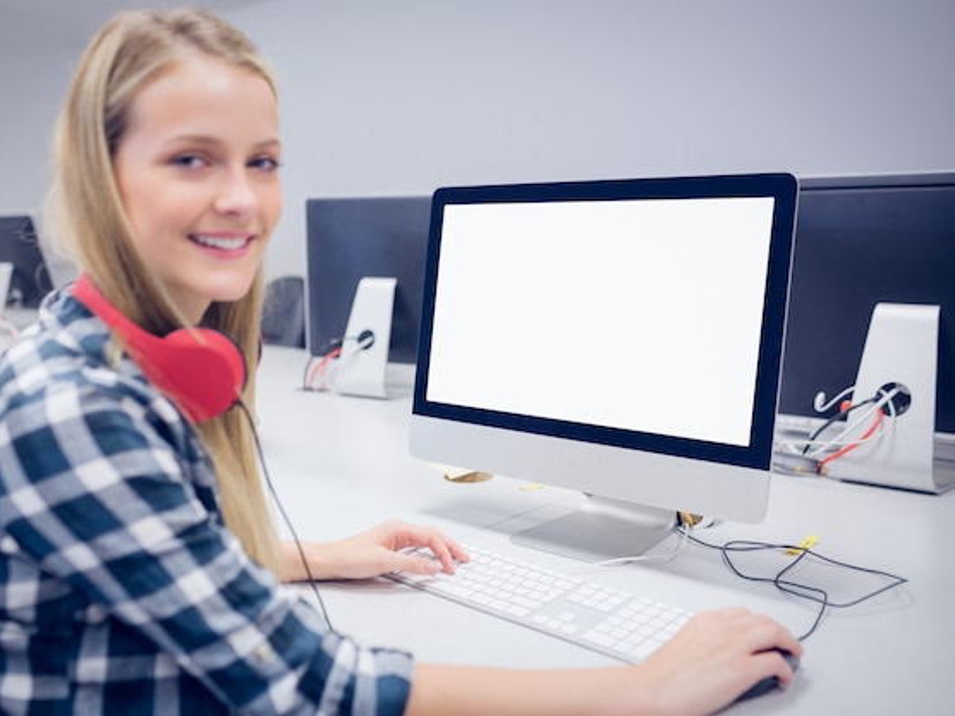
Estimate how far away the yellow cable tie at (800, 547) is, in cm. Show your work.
Edge pixels: (787, 555), (817, 535)
Actual size ≈ 4.5 cm
Apparent size = √((817 − 787)² + (555 − 535)²) = 36 px
Focal length ≈ 830 px
Distance from the camera = focal length × actual size ÷ apparent size = 830 × 4.5 ÷ 36 = 103.8 cm
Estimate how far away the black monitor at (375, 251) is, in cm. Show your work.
Edge pixels: (393, 197), (393, 362)
Actual size ≈ 37.6 cm
Apparent size = 362 − 197 = 165 px
Distance from the camera = focal length × actual size ÷ apparent size = 830 × 37.6 ÷ 165 = 189.1 cm
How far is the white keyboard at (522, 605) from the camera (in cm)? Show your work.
Edge pixels: (387, 574), (656, 650)
Actual size ≈ 29.2 cm
Apparent size = √((656 − 387)² + (650 − 574)²) = 280 px
Distance from the camera = focal length × actual size ÷ apparent size = 830 × 29.2 ÷ 280 = 86.6 cm
